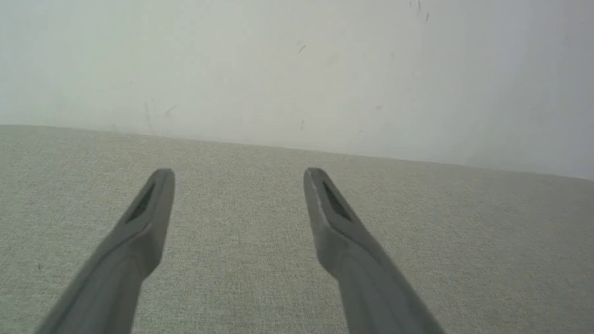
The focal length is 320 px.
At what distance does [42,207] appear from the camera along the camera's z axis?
0.846 feet

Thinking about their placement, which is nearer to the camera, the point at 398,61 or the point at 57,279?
the point at 57,279

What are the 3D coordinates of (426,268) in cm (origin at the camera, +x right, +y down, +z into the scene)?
(10.9, 8.6, 29.2)

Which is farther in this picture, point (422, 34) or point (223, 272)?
point (422, 34)

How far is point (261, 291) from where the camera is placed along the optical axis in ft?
0.746

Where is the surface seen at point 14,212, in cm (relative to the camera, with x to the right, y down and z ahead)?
(-24.7, 4.1, 24.6)

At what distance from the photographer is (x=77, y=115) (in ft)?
1.610

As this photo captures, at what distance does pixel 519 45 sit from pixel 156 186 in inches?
25.47

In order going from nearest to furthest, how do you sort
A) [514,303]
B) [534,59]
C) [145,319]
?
[145,319]
[514,303]
[534,59]

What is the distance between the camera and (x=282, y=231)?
289mm

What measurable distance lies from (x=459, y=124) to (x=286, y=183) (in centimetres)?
40.0

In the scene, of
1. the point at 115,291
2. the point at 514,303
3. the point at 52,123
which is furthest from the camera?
the point at 52,123

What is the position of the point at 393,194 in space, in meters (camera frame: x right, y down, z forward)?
(0.112, 0.032, 0.397)

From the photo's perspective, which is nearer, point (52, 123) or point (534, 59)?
point (52, 123)

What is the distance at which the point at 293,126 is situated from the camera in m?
0.563

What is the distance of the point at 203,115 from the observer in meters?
0.527

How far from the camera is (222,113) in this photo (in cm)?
53.1

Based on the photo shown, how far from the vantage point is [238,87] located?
514mm

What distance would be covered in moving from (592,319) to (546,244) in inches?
3.69

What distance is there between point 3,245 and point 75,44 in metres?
0.353

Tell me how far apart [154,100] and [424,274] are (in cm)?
45.1

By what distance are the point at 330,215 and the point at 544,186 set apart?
0.541 m

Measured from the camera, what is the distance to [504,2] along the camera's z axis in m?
0.514
